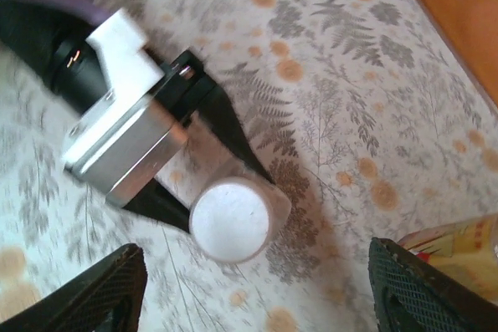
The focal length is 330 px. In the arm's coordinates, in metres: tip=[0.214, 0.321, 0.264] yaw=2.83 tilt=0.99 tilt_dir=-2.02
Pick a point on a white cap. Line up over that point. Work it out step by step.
White cap: at (231, 211)
Going straight down, the gripper lands at: (202, 306)
Error right in the picture ~ -0.003 m
Error up in the picture ~ 0.028 m
Picture right, in the arm's axes = (cos(yaw), sin(yaw)) = (cos(2.83), sin(2.83)) = (-0.952, 0.307)
Picture up, in the arm's axes = (-sin(yaw), cos(yaw)) = (-0.307, -0.952)
Move = error right * picture right + error up * picture up = -0.003 * (-0.952, 0.307) + 0.028 * (-0.307, -0.952) = (-0.006, -0.028) m
Target = tip + move = (0.214, 0.321) + (-0.006, -0.028) = (0.208, 0.293) m
Distance to move = sqrt((-0.006)**2 + (-0.028)**2) = 0.029 m
Lined up already (within 0.02 m)? 0.029 >= 0.02, so no
